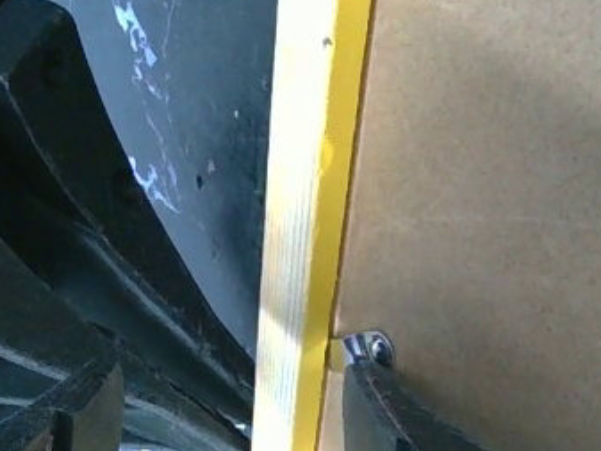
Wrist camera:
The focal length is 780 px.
[request] From where the camera is, is the point at (494, 79) the more distant one compared to the point at (52, 318)? Write 1 for yes and 0 for no.
[reply] 0
[request] What is the depth value of the point at (131, 314)? Tell me briefly.
[reply] Estimated at 18.2 centimetres.
[request] More than 20 centimetres between the camera and the point at (316, 11)? Write 1 for yes and 0 for no.
[reply] 0
[request] For the point at (557, 230) and the point at (302, 82), which is farther from the camera? Tell me briefly.
[reply] The point at (302, 82).
[request] What is the direct line distance between the point at (52, 318) and the point at (494, 79)? Tell me briefly.
[reply] It's about 10.0 centimetres.
